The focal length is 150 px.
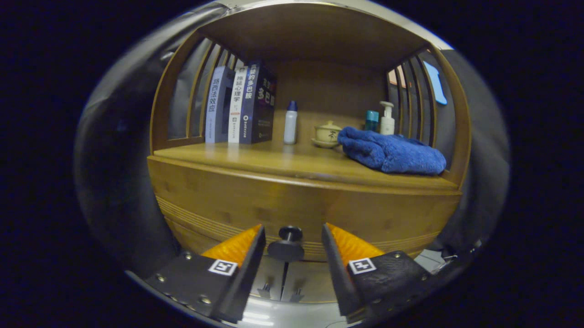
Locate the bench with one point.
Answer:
(283, 161)

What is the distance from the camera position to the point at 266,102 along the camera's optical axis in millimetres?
382

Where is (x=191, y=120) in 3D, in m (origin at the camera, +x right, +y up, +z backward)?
(-0.242, 0.133, -0.268)

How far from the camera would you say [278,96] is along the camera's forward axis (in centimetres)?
45.5

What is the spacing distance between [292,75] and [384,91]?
0.337 m

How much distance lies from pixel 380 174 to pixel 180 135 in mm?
655

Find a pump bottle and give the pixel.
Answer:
(387, 120)

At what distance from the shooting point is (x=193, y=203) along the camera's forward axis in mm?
177

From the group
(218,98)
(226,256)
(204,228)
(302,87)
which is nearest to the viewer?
(226,256)

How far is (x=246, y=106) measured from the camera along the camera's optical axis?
31.8cm

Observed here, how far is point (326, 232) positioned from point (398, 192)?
92mm

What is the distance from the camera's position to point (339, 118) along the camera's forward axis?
45.1cm

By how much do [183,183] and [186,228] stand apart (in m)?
0.108

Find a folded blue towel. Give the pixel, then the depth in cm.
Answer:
(392, 152), 15.2 cm

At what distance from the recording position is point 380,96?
403 mm

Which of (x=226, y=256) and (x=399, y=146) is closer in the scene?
(x=226, y=256)

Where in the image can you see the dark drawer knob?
(289, 241)

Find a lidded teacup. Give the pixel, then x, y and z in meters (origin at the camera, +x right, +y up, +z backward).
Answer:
(327,134), at (0.081, 0.104, -0.361)

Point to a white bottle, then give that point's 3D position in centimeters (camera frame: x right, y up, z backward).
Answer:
(289, 122), at (-1.4, 14.5, -37.7)

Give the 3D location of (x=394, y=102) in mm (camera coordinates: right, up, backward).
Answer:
(314, 247, -348)

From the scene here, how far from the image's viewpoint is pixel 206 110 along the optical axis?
0.304m

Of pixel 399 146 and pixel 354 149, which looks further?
pixel 354 149

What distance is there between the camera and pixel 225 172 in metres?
0.154
